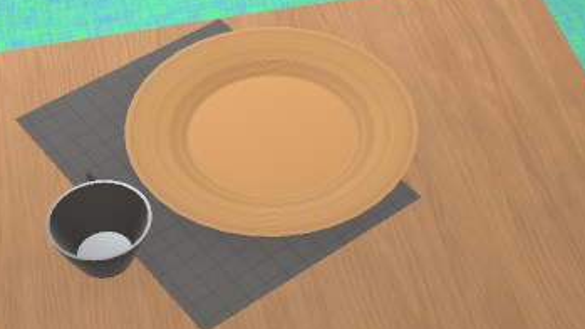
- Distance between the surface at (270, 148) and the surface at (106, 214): 16cm
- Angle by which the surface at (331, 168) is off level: 2 degrees
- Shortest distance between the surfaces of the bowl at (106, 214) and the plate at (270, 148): 3cm
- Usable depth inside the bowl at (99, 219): 4cm
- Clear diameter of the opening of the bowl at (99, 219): 8cm
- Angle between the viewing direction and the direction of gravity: 43 degrees
